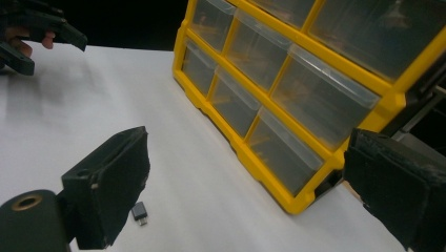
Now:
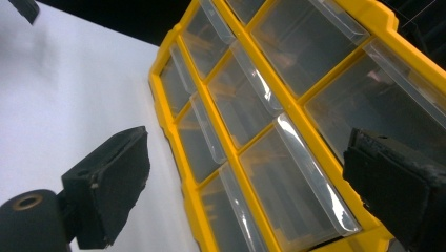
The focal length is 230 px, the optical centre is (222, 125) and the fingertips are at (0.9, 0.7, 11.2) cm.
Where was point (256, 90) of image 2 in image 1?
[266, 38]
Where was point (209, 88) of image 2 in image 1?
[228, 58]
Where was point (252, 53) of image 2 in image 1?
[254, 12]
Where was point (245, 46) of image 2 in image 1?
[247, 10]
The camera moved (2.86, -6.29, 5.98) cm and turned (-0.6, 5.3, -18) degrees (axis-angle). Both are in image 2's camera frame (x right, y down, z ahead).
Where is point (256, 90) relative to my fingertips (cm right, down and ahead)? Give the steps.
Match in image 1: (266, 38)
Lens distortion: small
With the camera's turn undone = (266, 38) rotated by (0.6, -5.3, 18) degrees = (269, 51)
Disparity in y = 51 − 90 = -39 px
Pixels from centre = 51 − 125 = -74 px
Depth = (focal length × move down − pixels from centre × move ahead) ÷ disparity = (230 × (-6.29) − (-74) × 5.98) ÷ (-39) = (-1446.7 − (-442.52)) ÷ (-39) = -1004.18 ÷ (-39) = 25.7 cm
Right of the camera = (x − centre x) × depth ÷ focal length = (256 − 222) × 25.7 ÷ 230 = 3.8 cm
Down from the camera = (y − centre y) × depth ÷ focal length = (90 − 125) × 25.7 ÷ 230 = -3.9 cm
From the fingertips = (right, down, depth) − fingertips = (3.8, -3.9, 25.7) − (0.9, 0.7, 11.2) = (2.9, -4.6, 14.5) cm
Between the fingers? no
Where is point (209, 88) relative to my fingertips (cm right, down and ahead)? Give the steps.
Match in image 1: (228, 58)
Lens distortion: small
With the camera's turn undone = (228, 58) rotated by (0.6, -5.3, 18) degrees = (228, 57)
Disparity in y = 57 − 88 = -31 px
Pixels from centre = 57 − 125 = -68 px
Depth = (focal length × move down − pixels from centre × move ahead) ÷ disparity = (230 × (-6.29) − (-68) × 5.98) ÷ (-31) = (-1446.7 − (-406.64)) ÷ (-31) = -1040.06 ÷ (-31) = 33.6 cm
Right of the camera = (x − centre x) × depth ÷ focal length = (209 − 222) × 33.6 ÷ 230 = -1.9 cm
Down from the camera = (y − centre y) × depth ÷ focal length = (88 − 125) × 33.6 ÷ 230 = -5.4 cm
From the fingertips = (right, down, depth) − fingertips = (-1.9, -5.4, 33.6) − (0.9, 0.7, 11.2) = (-2.8, -6.1, 22.4) cm
Between the fingers? no
